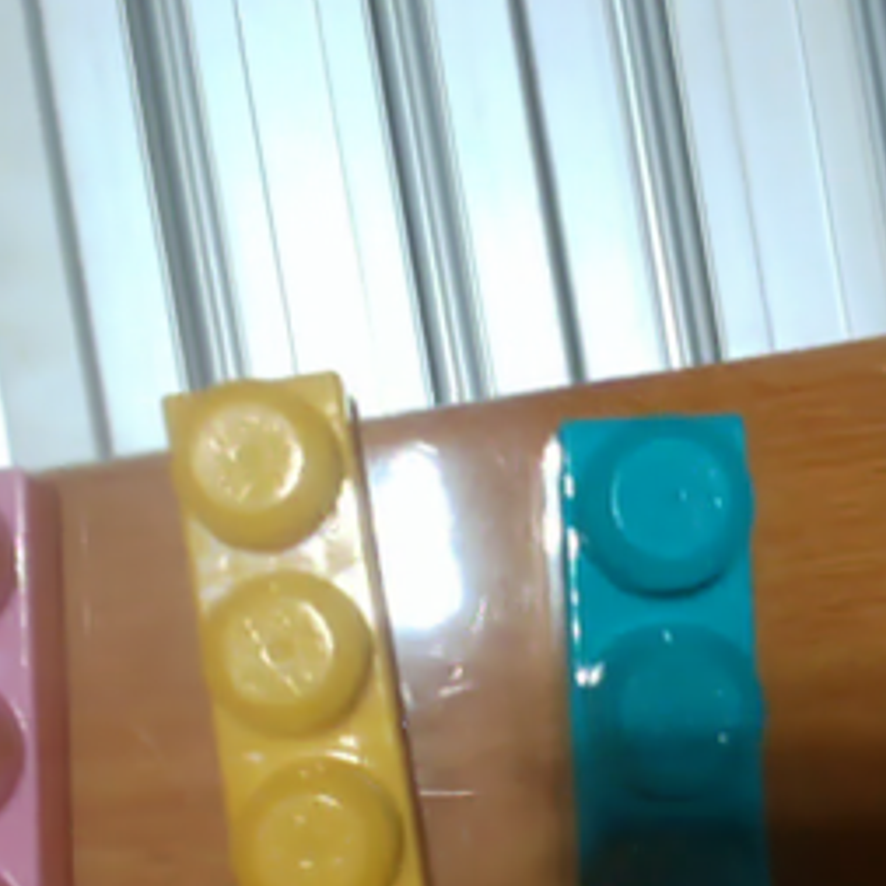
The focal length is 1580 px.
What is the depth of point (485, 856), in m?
0.292
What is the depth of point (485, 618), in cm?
29.4
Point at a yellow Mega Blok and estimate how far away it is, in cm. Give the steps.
Position in the image: (327, 859)
Edges: (217, 740), (397, 713)
Span in pixels = √((397 − 217)² + (740 − 713)²) = 182 px
Real span ≈ 3.1 cm
Depth = focal length × real span ÷ span in pixels = 1580 × 3.1 ÷ 182 = 26.9 cm
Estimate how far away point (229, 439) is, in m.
0.256
